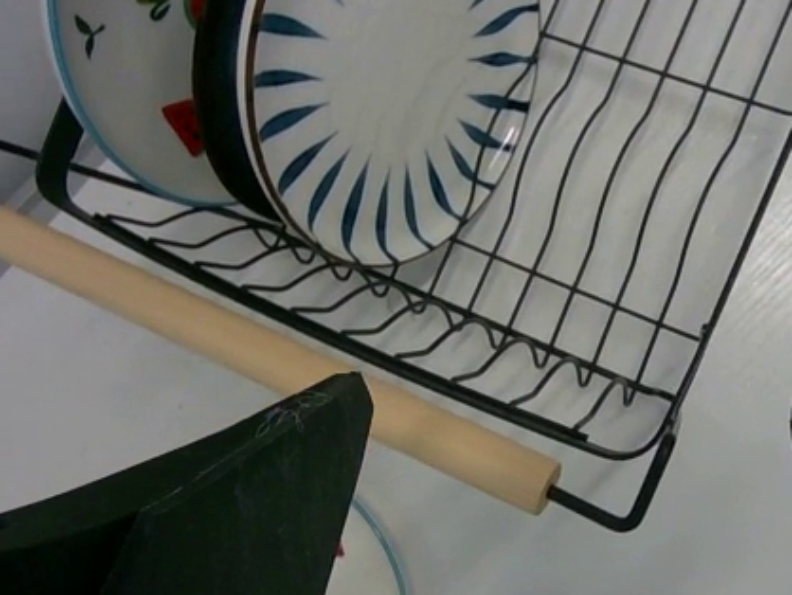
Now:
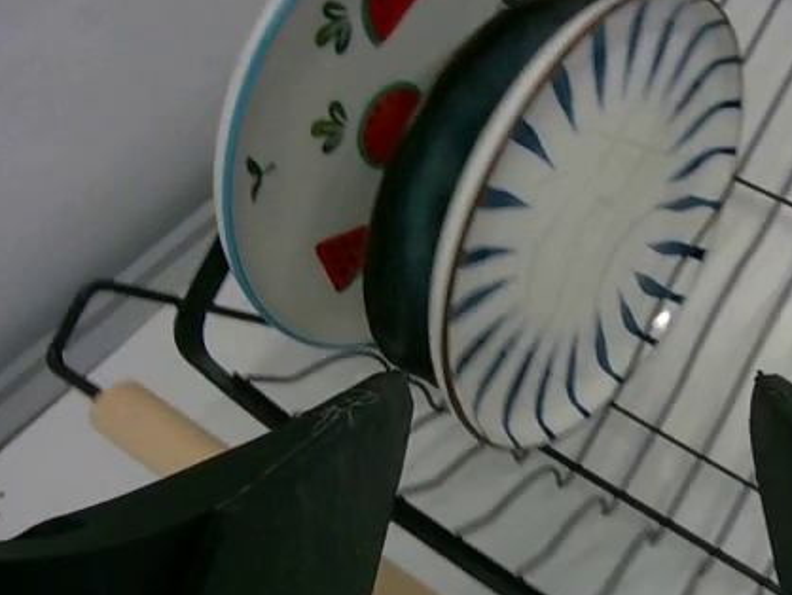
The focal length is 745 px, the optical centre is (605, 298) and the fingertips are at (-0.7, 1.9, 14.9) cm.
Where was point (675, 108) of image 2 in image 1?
out of view
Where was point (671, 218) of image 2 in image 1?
[487, 72]
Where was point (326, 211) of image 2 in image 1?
[167, 76]
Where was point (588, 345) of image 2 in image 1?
[424, 188]
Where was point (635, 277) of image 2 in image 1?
[462, 127]
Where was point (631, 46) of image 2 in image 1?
out of view
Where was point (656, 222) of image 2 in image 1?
[471, 74]
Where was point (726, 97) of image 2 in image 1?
out of view
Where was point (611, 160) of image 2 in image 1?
[406, 8]
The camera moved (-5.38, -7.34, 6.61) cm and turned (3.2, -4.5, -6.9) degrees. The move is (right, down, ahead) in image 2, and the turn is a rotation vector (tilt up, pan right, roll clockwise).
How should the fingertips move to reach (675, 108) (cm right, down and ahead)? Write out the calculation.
Match in image 1: out of view, so can't triangulate
Estimated depth ≈ 32.6 cm
Right of the camera = (x - centre x) * depth / focal length = (675 - 605) * 32.6 / 745 = 3.1 cm
Down from the camera = (y - centre y) * depth / focal length = (108 - 298) * 32.6 / 745 = -8.3 cm
From the fingertips = (right, down, depth) - fingertips = (3.1, -8.3, 32.6) - (-0.7, 1.9, 14.9) = (3.8, -10.2, 17.7) cm
Between the fingers? no
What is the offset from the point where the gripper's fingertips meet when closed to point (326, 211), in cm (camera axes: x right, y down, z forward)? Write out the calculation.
Match in image 1: (167, 76)
Lens distortion: small
Corrected for the turn = (167, 76) rotated by (-3.2, 4.5, 6.9) degrees = (274, 84)
Shift in y = 84 - 211 = -127 px
Pixels from centre = 84 - 298 = -214 px
Depth = (focal length * move down - pixels from centre * move ahead) / shift = (745 * (-7.34) - (-214) * 6.61) / (-127) = (-5468.3 - (-1414.54)) / (-127) = -4053.76 / (-127) = 31.9 cm
Right of the camera = (x - centre x) * depth / focal length = (326 - 605) * 31.9 / 745 = -11.9 cm
Down from the camera = (y - centre y) * depth / focal length = (211 - 298) * 31.9 / 745 = -3.7 cm
From the fingertips = (right, down, depth) - fingertips = (-11.9, -3.7, 31.9) - (-0.7, 1.9, 14.9) = (-11.2, -5.6, 17.0) cm
Between the fingers? no
